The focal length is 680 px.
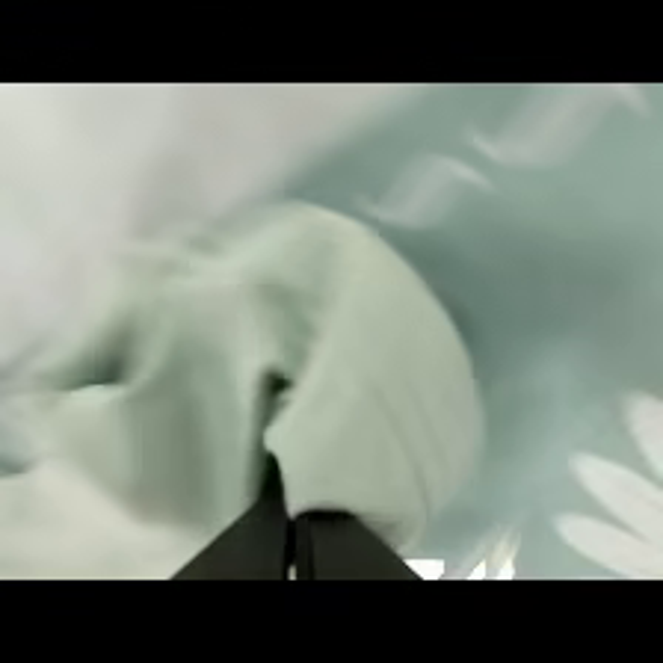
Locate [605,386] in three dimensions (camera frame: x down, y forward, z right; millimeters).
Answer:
(5, 175, 82)

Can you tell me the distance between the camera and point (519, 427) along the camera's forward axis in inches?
7.82

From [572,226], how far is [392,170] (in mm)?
50

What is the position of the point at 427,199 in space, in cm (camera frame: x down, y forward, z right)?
(-4.6, 18.6, 3.8)

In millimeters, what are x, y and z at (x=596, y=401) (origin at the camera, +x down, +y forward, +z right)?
(9, 179, 81)

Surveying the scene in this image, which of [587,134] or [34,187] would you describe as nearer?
[587,134]

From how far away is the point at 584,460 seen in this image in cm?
18.8

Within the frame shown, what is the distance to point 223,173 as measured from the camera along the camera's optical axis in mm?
218

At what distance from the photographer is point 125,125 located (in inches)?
9.29

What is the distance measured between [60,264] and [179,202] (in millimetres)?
87

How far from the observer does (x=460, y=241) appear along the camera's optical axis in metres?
0.185

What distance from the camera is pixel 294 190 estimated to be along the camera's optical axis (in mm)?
204

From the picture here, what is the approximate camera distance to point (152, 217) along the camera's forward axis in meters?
0.249

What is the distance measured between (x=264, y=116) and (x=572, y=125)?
8.5 centimetres

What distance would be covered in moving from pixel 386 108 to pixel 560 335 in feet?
0.245

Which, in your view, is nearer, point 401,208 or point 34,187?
point 401,208

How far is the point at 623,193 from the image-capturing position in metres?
0.153

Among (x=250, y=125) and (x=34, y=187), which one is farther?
(x=34, y=187)

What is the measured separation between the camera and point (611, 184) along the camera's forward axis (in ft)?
0.504

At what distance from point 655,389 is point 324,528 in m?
0.089

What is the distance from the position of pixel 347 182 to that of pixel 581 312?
0.073 meters
